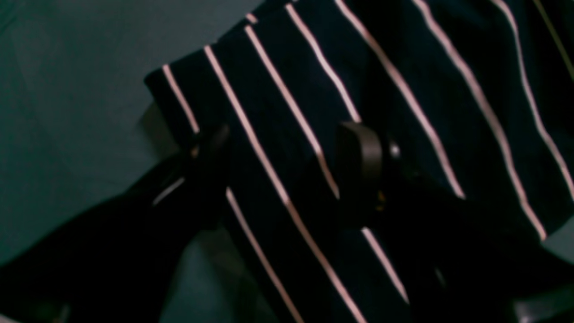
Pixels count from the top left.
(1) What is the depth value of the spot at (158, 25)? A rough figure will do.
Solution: 16 cm
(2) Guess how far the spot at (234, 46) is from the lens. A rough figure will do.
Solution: 15 cm
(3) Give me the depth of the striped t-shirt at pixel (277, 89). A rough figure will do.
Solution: 15 cm
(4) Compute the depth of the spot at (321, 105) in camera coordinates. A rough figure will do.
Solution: 15 cm
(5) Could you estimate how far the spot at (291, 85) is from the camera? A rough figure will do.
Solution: 15 cm
